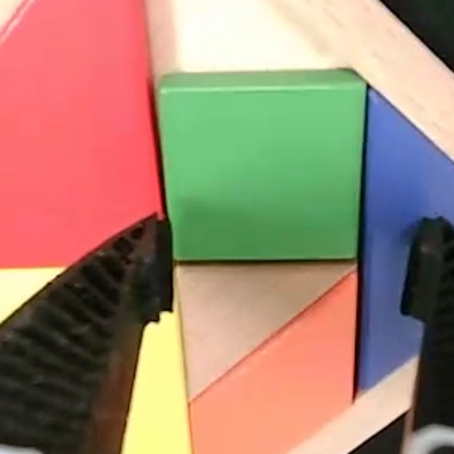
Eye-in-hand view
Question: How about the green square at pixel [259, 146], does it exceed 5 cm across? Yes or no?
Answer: No.

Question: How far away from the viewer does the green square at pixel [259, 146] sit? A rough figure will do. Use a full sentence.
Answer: Looking through the camera, the green square at pixel [259, 146] is about 12 cm away.

